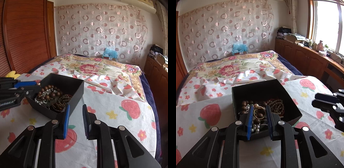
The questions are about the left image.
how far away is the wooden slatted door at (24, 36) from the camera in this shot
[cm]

65.3cm

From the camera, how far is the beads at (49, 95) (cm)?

21.1cm

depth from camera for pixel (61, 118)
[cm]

8.0cm

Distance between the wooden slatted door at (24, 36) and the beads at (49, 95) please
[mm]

1000mm

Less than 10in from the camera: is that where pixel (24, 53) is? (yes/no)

no

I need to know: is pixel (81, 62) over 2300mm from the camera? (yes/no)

no

